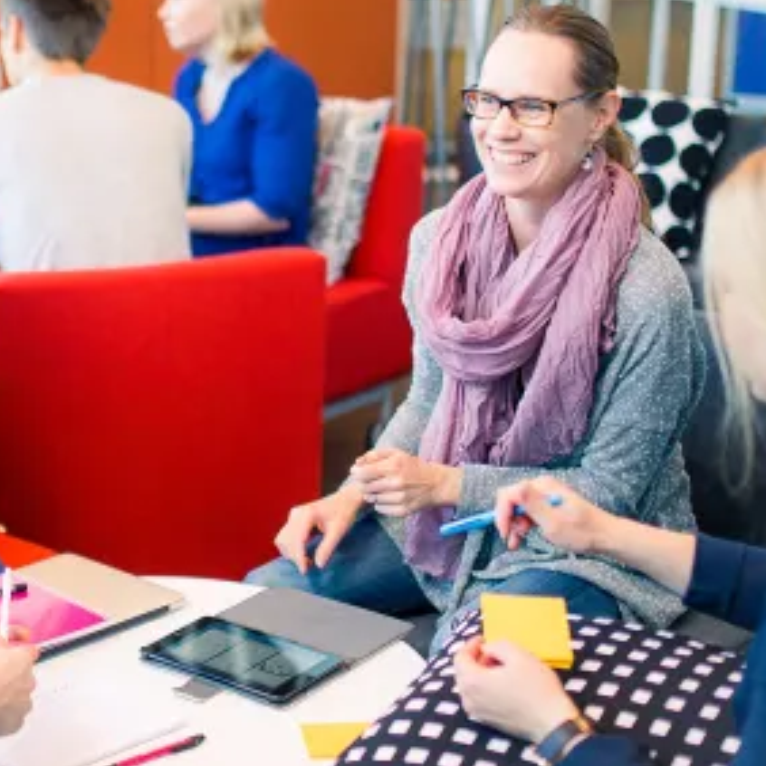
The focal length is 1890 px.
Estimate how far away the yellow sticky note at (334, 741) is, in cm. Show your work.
Edges: (300, 728), (368, 727)
Actual span ≈ 7.7 cm
Span in the image = √((368 − 300)² + (728 − 727)²) = 68 px
Depth = focal length × actual span ÷ span in the image = 1890 × 7.7 ÷ 68 = 214.0 cm
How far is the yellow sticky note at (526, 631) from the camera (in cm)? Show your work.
Edges: (481, 631), (571, 631)
Actual span ≈ 10.0 cm
Span in the image = 571 − 481 = 90 px
Depth = focal length × actual span ÷ span in the image = 1890 × 10.0 ÷ 90 = 210.0 cm
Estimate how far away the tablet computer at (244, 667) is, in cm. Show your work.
Edges: (141, 653), (347, 666)
Actual span ≈ 25.5 cm
Span in the image = √((347 − 141)² + (666 − 653)²) = 206 px
Depth = focal length × actual span ÷ span in the image = 1890 × 25.5 ÷ 206 = 234.0 cm
